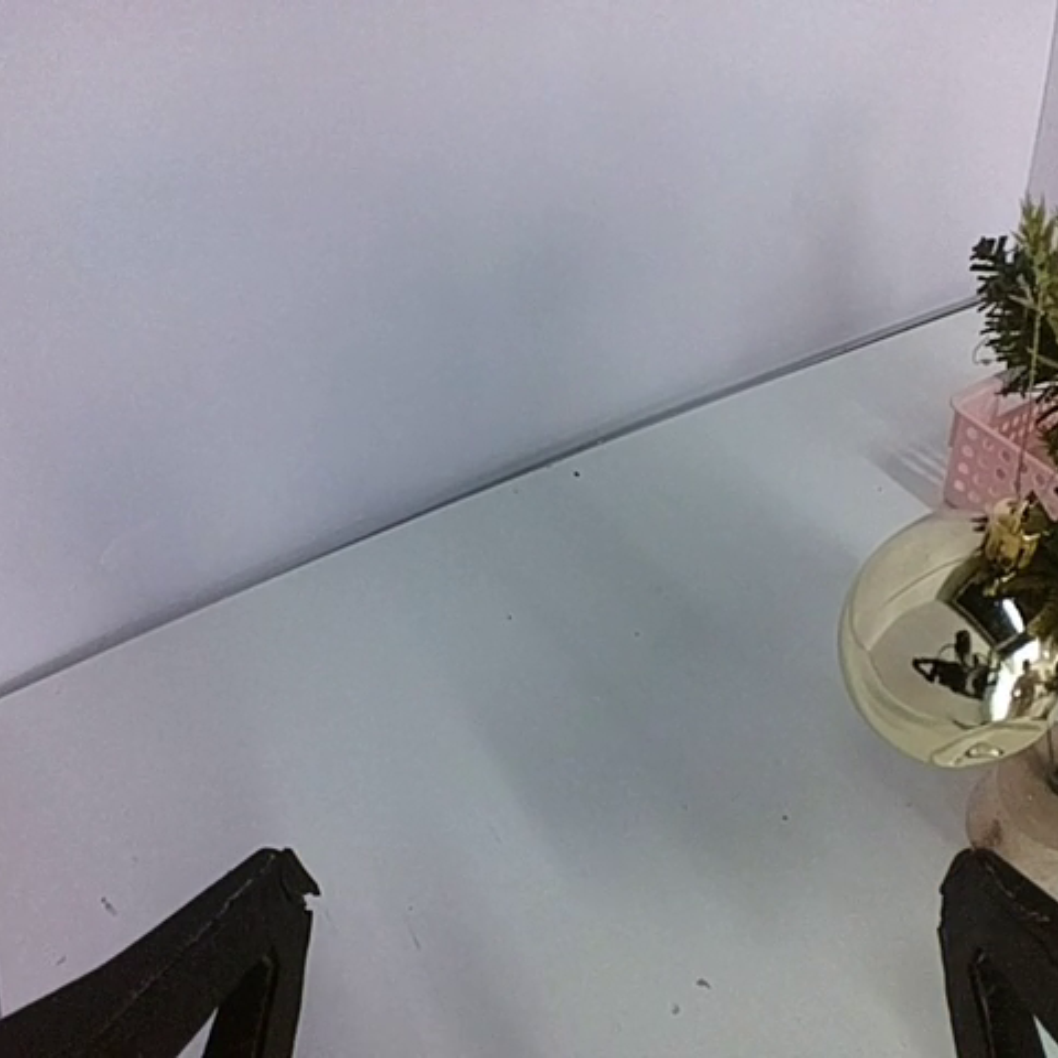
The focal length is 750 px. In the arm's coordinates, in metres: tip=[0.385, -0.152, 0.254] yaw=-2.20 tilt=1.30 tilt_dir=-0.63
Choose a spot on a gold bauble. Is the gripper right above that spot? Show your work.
Gold bauble: at (962, 622)
Where the gripper would land: below the picture
Error right in the picture ≈ 0.068 m
Error up in the picture ≈ 0.058 m
Picture right, in the arm's axes = (cos(yaw), sin(yaw)) = (cos(-2.20), sin(-2.20)) = (-0.589, -0.808)
Picture up, in the arm's axes = (-sin(yaw), cos(yaw)) = (0.808, -0.589)
Move = error right × picture right + error up × picture up = 0.068 × (-0.589, -0.808) + 0.058 × (0.808, -0.589) = (0.007, -0.089) m
New position = tip + move = (0.385, -0.152) + (0.007, -0.089) = (0.392, -0.241) m
Distance to move = √(0.007² + (-0.089)²) = 0.089 m
Lined up (within 0.02 m)? 0.089 ≥ 0.02, so no
